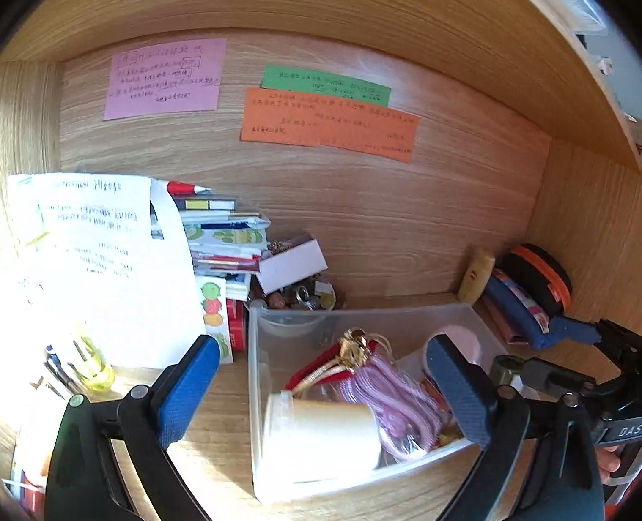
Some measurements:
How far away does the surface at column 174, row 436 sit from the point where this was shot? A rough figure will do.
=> 6 centimetres
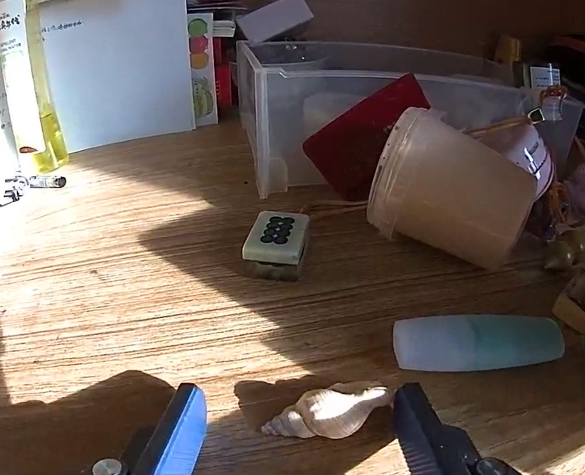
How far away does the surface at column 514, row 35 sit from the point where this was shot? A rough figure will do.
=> 46 centimetres
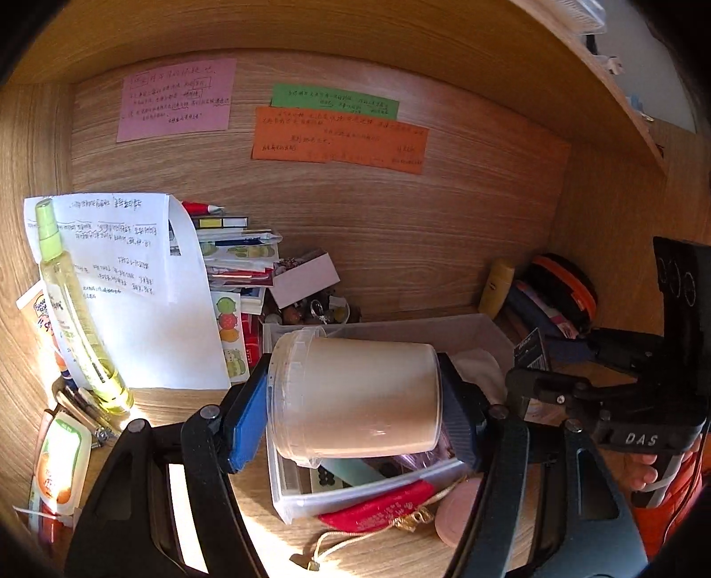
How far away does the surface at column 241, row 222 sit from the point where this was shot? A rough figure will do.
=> 25 centimetres
